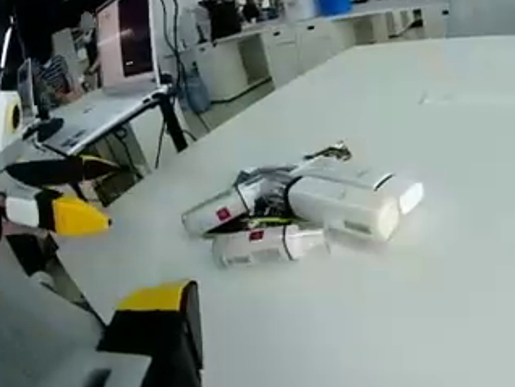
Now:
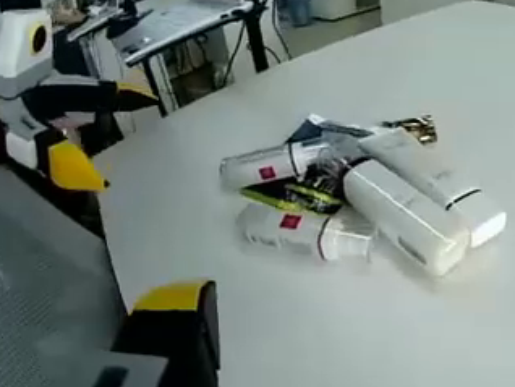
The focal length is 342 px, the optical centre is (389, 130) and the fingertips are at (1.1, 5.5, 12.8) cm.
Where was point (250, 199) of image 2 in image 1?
[216, 236]
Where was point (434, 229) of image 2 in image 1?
[369, 207]
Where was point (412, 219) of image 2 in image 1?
[350, 206]
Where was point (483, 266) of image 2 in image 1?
[416, 226]
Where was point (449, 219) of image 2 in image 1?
[378, 197]
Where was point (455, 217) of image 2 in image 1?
[382, 194]
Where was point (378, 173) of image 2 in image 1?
[312, 184]
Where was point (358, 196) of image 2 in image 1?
[303, 206]
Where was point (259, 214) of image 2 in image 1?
[229, 240]
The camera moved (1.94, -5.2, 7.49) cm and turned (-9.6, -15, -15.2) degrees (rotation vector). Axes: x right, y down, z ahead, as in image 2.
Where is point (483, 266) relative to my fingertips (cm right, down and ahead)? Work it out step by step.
Match in image 1: (416, 226)
Lens distortion: too large to triangulate
Depth by eye ≈ 24.7 cm
Right of the camera ≈ 7.4 cm
Down from the camera ≈ 10.8 cm
Offset = (right, down, depth) − fingertips = (7.4, 10.8, 24.7) − (1.1, 5.5, 12.8) = (6.3, 5.3, 11.9) cm
Between the fingers? no
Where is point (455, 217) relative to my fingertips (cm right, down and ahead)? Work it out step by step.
Match in image 1: (382, 194)
Lens distortion: small
With the camera's turn undone = (382, 194) rotated by (9.6, 15, 15.2) degrees = (462, 145)
Parallax in y = 145 − 217 = -72 px
Pixels from centre = 145 − 130 = 15 px
Depth = (focal length × move down − pixels from centre × move ahead) ÷ parallax = (342 × (-5.2) − 15 × 7.49) ÷ (-72) = (-1778.4 − 112.35) ÷ (-72) = -1890.75 ÷ (-72) = 26.3 cm
Right of the camera ≈ 5.3 cm
Down from the camera ≈ 7.0 cm
Offset = (right, down, depth) − fingertips = (5.3, 7.0, 26.3) − (1.1, 5.5, 12.8) = (4.2, 1.5, 13.5) cm
Between the fingers? no
